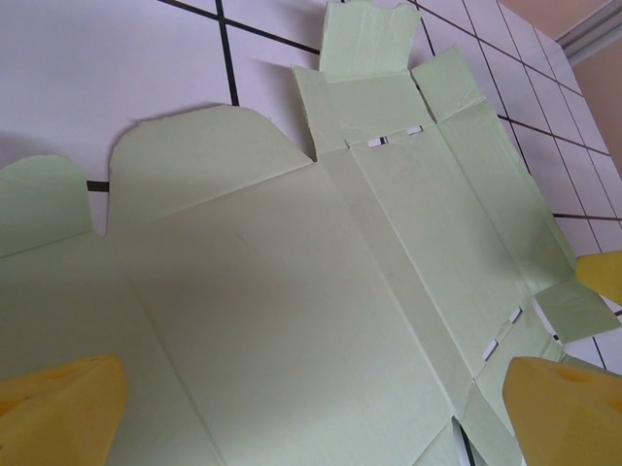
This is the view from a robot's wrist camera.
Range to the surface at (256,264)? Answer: 16.1 cm
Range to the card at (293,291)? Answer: 16.7 cm
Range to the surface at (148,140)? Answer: 15.2 cm
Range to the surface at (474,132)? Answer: 29.2 cm
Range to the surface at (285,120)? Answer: 19.9 cm
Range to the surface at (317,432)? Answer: 15.1 cm
